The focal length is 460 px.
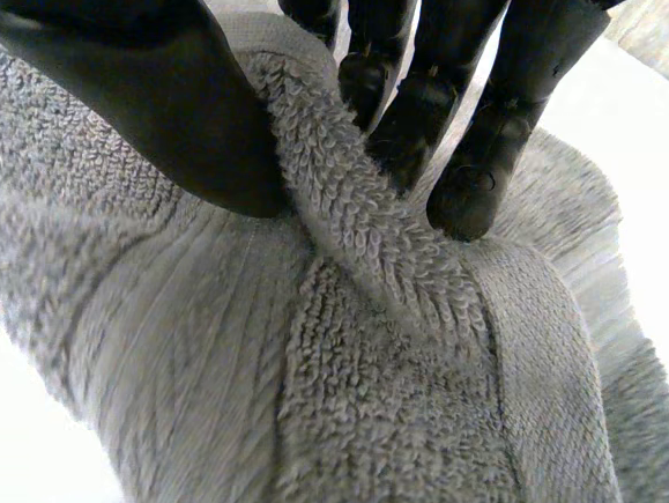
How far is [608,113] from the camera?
0.437 m

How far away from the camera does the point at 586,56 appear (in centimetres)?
49.6

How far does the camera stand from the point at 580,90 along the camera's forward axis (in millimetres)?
449

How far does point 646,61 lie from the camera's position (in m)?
0.528

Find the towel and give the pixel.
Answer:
(357, 371)

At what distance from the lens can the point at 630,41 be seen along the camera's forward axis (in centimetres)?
53.3
